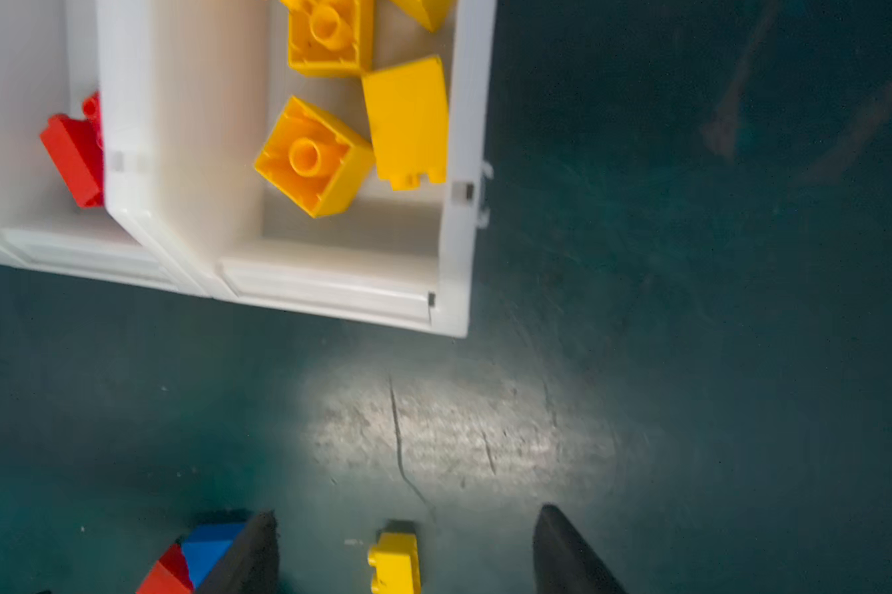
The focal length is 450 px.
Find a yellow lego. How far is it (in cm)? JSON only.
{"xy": [315, 161], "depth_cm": 18.4}
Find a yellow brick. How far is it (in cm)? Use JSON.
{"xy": [404, 91], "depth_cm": 17.6}
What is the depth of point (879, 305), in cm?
17.9
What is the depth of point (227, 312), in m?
0.248
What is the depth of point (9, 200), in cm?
22.1
